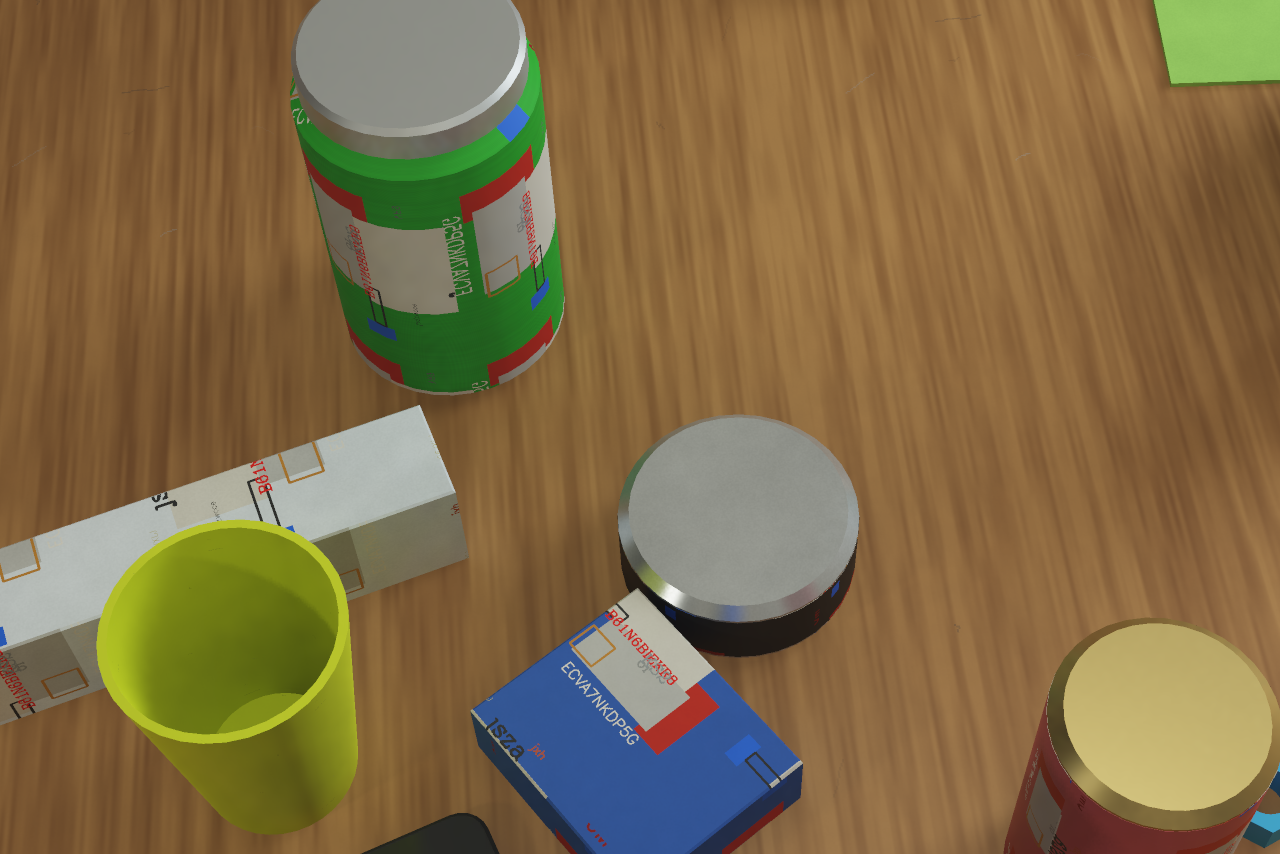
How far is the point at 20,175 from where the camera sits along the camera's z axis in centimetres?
87.3

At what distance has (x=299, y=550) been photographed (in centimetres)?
65.7

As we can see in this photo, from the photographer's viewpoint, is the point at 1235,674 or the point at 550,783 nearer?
the point at 1235,674

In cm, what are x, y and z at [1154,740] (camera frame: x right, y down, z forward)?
(14.4, 8.8, 58.3)

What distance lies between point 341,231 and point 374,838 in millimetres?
210

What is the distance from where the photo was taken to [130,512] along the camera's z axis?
28.51 inches

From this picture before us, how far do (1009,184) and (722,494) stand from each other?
0.21 metres

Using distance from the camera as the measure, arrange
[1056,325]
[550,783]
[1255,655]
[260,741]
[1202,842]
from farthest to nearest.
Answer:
[1056,325] > [1255,655] > [550,783] > [260,741] > [1202,842]

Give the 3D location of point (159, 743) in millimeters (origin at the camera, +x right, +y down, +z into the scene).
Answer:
(-146, 96, 634)

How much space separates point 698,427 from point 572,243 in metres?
0.13

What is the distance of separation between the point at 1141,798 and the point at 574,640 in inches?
8.37

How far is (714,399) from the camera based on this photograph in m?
0.80

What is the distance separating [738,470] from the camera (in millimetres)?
739

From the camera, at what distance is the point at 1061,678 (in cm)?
59.7

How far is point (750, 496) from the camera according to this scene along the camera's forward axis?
0.73 m

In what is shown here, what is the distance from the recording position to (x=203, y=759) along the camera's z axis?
63.4 centimetres

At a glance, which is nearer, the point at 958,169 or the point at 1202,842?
the point at 1202,842

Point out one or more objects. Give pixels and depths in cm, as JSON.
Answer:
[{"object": "cup", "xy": [236, 666], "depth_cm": 71.4}, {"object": "jar", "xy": [431, 185], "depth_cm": 69.4}]
